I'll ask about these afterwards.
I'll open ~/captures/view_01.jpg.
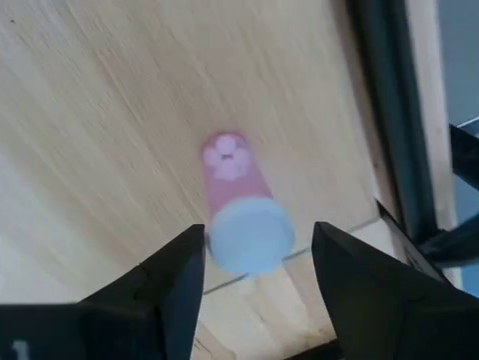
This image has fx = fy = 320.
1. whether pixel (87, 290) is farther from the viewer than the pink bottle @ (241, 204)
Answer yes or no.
yes
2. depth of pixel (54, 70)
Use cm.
11.8 centimeters
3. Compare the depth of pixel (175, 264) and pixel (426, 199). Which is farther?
pixel (426, 199)
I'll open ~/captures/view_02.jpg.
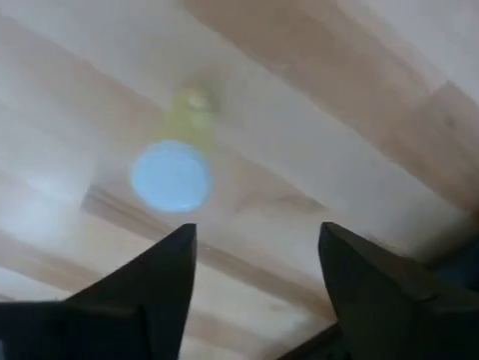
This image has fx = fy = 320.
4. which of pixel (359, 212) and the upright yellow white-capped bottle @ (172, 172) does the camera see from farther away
pixel (359, 212)
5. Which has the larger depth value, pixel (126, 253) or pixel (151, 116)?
pixel (126, 253)
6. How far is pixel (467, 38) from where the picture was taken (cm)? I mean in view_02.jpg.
14.1 centimeters
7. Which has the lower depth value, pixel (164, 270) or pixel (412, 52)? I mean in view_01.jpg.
pixel (164, 270)
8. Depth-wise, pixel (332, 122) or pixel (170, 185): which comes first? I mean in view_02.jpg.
pixel (170, 185)
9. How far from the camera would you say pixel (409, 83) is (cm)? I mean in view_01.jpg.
16.6 centimeters
